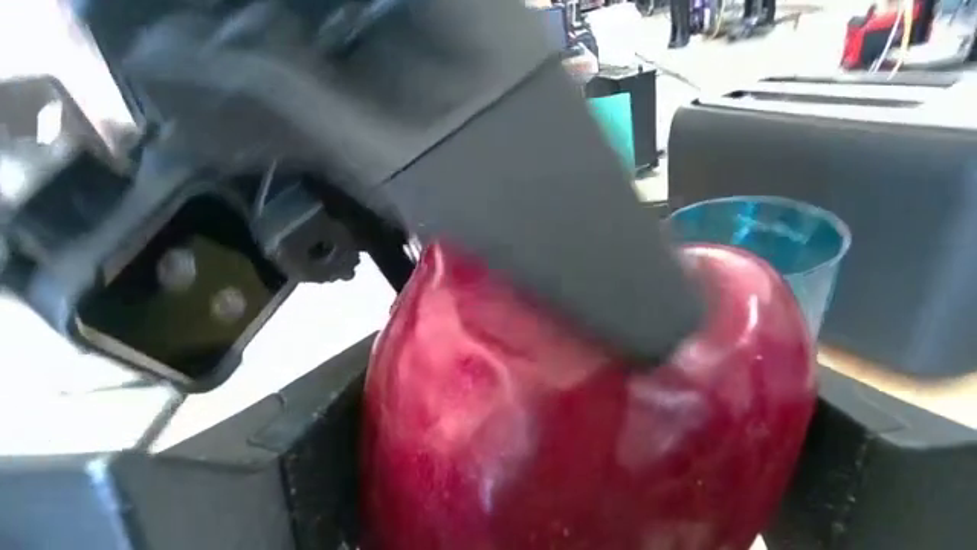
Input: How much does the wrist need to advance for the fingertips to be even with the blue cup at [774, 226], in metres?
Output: About 0.172 m.
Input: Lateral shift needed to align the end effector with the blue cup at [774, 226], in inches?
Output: It's 5.9 in to the right.
